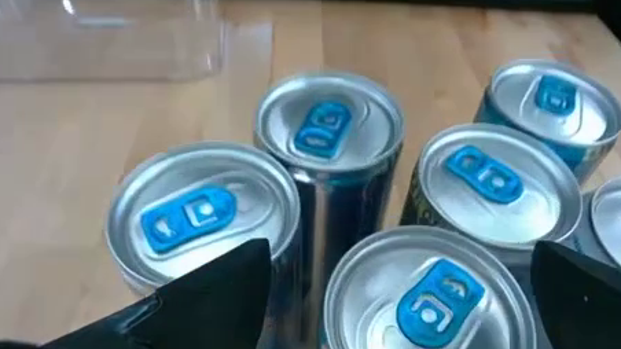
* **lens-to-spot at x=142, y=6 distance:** 34.7cm.
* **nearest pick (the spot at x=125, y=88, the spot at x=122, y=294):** The spot at x=122, y=294.
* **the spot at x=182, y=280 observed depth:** 8.3cm.
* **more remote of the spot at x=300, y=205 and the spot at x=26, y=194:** The spot at x=26, y=194.
